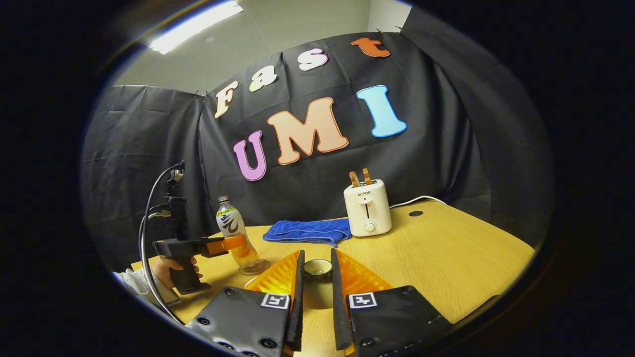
### Identify whichever of the surface at (x=270, y=290) and the cream teacup lid at (x=317, y=270) lies farther from the camera.
(A) the surface at (x=270, y=290)
(B) the cream teacup lid at (x=317, y=270)
B

### I'd like to know which is nearer the camera: the surface at (x=368, y=241) or the surface at (x=417, y=92).
(A) the surface at (x=368, y=241)
(B) the surface at (x=417, y=92)
A

### the surface at (x=209, y=106) vs the surface at (x=349, y=190), which is further away
(A) the surface at (x=209, y=106)
(B) the surface at (x=349, y=190)
A

